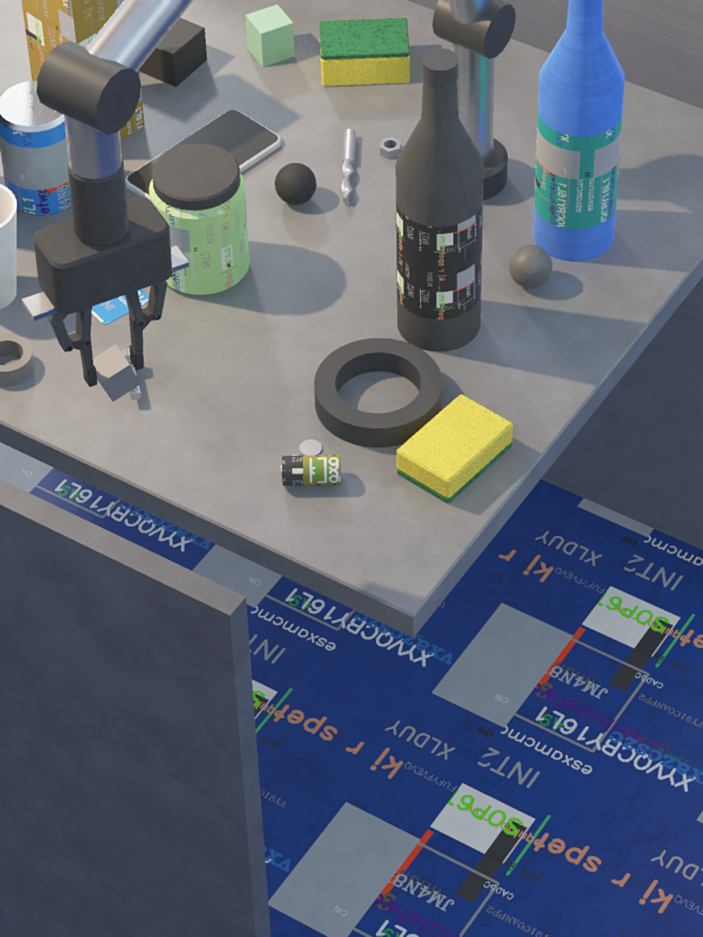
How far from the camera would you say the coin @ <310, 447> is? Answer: Close to 7.8 ft.
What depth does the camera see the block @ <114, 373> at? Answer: 7.2 ft, roughly.
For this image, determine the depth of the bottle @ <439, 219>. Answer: I'd say 7.7 ft.
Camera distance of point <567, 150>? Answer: About 8.0 ft.
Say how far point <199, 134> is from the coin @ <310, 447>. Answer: approx 1.4 ft
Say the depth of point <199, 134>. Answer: Depth: 8.7 ft.
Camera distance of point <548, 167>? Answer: About 8.1 ft from the camera.
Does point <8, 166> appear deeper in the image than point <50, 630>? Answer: yes
